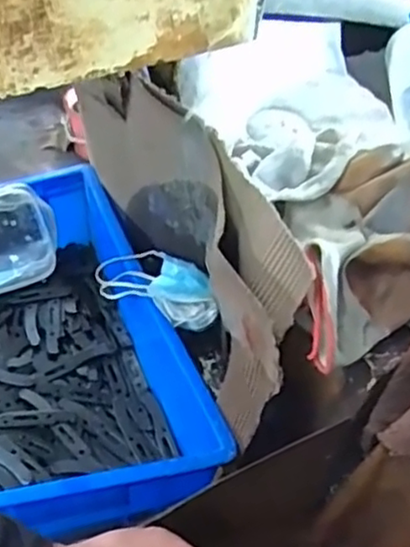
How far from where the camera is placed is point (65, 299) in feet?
2.582

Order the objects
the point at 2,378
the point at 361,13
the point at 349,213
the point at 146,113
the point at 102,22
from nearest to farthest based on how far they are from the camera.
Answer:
1. the point at 102,22
2. the point at 349,213
3. the point at 146,113
4. the point at 2,378
5. the point at 361,13

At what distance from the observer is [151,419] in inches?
27.36

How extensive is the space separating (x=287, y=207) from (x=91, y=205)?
348 mm

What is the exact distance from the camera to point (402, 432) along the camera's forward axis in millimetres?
434

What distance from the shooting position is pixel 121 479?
1.763ft

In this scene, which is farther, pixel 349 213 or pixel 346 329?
pixel 349 213

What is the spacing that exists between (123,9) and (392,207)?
24.8cm

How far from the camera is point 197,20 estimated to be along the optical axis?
1.558ft

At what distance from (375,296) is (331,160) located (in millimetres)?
127

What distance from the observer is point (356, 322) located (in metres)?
0.494

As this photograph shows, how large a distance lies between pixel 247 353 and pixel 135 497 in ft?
0.513

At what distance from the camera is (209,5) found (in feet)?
1.548

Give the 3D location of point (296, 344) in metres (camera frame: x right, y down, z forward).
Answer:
(0.076, 0.060, 0.568)

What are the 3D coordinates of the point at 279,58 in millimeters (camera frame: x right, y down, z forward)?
(73, -214, 715)

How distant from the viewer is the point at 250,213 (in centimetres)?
49.8

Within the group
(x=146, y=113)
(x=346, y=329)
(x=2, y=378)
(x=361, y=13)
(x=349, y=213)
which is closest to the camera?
(x=346, y=329)

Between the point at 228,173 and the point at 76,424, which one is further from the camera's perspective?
the point at 76,424

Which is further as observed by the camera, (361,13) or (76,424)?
(361,13)

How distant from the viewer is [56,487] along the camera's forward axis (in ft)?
1.705

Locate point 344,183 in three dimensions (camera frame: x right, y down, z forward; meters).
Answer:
(0.109, -0.070, 0.556)

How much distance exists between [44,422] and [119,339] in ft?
0.454

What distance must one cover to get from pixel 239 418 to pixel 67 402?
0.214m
